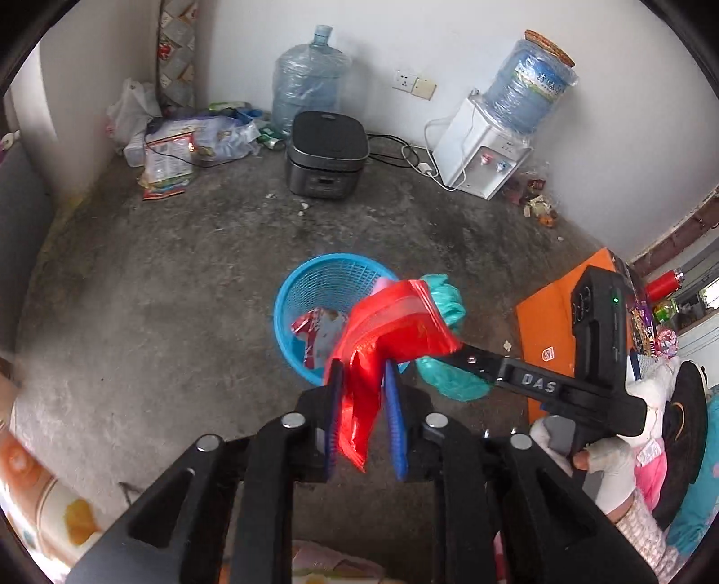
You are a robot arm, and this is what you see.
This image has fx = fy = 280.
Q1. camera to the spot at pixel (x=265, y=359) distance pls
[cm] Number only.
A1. 59.9

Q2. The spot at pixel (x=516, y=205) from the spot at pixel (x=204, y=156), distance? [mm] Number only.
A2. 1430

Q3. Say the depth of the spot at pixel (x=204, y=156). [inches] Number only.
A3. 29.1

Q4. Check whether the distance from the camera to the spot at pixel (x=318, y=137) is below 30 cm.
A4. no

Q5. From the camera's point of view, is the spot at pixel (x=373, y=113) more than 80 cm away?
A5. yes

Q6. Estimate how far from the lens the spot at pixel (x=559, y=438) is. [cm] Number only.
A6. 12.9

